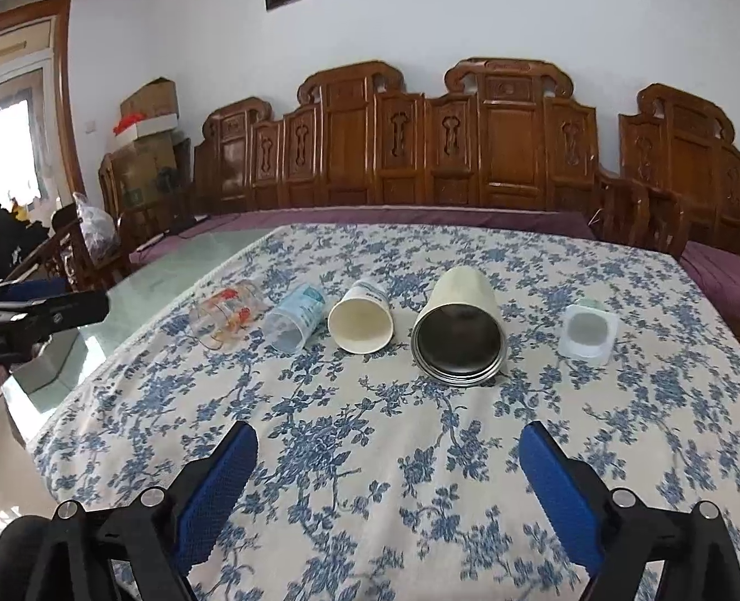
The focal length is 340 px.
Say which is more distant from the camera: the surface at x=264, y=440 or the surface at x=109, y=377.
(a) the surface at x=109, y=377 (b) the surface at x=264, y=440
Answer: a
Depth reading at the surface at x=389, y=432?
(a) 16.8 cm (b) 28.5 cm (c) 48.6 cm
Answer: b
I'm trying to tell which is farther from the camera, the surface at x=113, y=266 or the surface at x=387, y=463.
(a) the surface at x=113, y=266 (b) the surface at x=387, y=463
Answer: a
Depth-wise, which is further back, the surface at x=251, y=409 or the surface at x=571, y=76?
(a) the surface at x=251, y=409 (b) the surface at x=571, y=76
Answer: b
